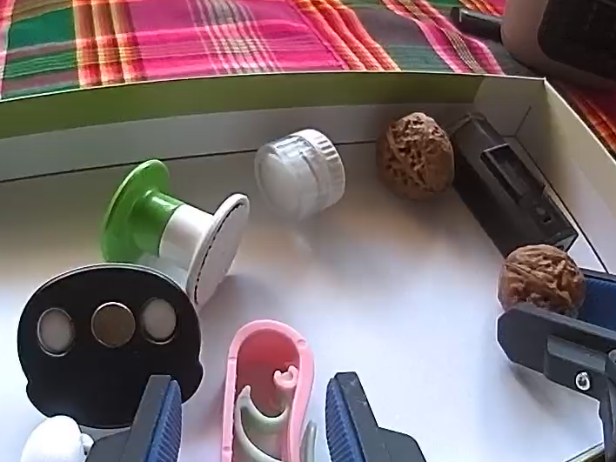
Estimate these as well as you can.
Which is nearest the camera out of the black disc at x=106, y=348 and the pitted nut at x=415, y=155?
the black disc
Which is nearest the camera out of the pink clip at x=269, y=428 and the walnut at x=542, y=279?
the pink clip
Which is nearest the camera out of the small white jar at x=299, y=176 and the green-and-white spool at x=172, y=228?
the green-and-white spool
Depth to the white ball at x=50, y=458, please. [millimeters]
around 101 millimeters
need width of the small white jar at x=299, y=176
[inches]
around 1.1 inches
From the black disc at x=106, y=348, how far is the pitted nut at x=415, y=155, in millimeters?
around 122 millimeters
